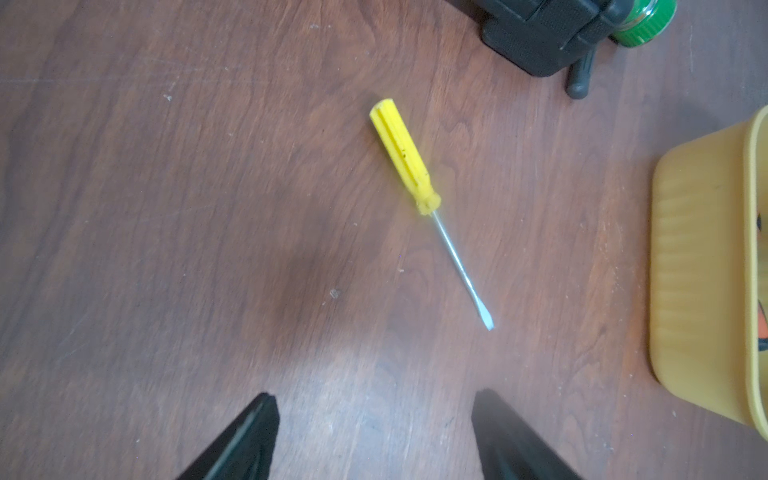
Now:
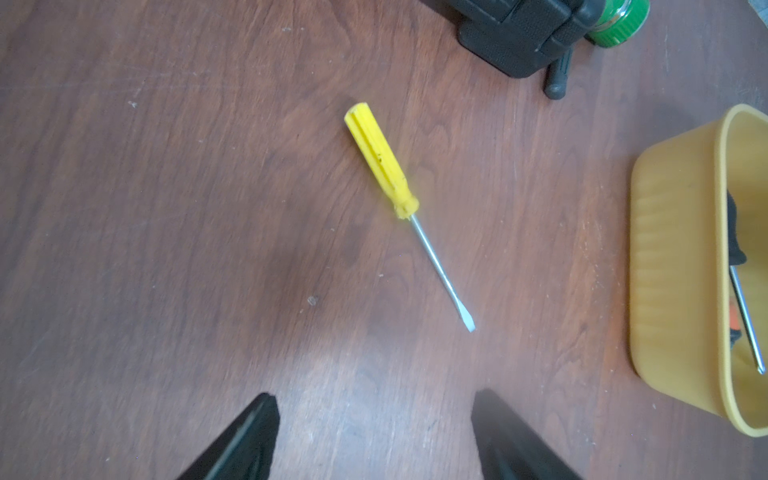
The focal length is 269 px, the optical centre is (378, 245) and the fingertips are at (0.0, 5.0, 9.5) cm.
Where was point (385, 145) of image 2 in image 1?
[409, 141]
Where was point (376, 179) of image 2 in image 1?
[399, 175]
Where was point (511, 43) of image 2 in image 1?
[536, 42]
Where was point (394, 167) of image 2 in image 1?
[418, 163]
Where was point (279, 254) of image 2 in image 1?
[303, 246]
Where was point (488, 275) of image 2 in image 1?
[507, 273]
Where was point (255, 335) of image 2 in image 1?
[279, 325]
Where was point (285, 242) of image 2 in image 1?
[310, 235]
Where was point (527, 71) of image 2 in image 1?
[550, 70]
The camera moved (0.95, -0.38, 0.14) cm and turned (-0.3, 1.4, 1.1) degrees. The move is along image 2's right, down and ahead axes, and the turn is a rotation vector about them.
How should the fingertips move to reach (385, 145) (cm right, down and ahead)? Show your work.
In image 1: (409, 141)
Lens distortion: small
With the camera's turn undone = (409, 141) rotated by (0.3, -1.4, -1.1) degrees = (400, 139)
Disparity in x = 400 − 385 = 15 px
Pixels from centre = 400 − 378 = 22 px
Depth = (focal length × move right − pixels from centre × move ahead) ÷ disparity = (269 × 0.95 − 22 × 0.14) ÷ 15 = (255.55 − 3.08) ÷ 15 = 252.47 ÷ 15 = 16.8 cm
Right of the camera ≈ 0.4 cm
Down from the camera ≈ -5.9 cm
From the fingertips = (right, down, depth) − fingertips = (0.4, -5.9, 16.8) − (0.0, 5.0, 9.5) = (0.4, -10.9, 7.3) cm
If I closed now, would that point be between the fingertips? no
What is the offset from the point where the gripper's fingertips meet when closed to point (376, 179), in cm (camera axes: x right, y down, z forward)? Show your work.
In image 1: (399, 175)
Lens distortion: small
With the camera's turn undone = (399, 175) rotated by (0.3, -1.4, -1.1) degrees = (391, 173)
Disparity in x = 391 − 376 = 15 px
Pixels from centre = 391 − 378 = 13 px
Depth = (focal length × move right − pixels from centre × move ahead) ÷ disparity = (269 × 0.95 − 13 × 0.14) ÷ 15 = (255.55 − 1.82) ÷ 15 = 253.73 ÷ 15 = 16.9 cm
Right of the camera ≈ -0.1 cm
Down from the camera ≈ -3.9 cm
From the fingertips = (right, down, depth) − fingertips = (-0.1, -3.9, 16.9) − (0.0, 5.0, 9.5) = (-0.1, -8.9, 7.4) cm
If I closed now, would that point be between the fingertips? no
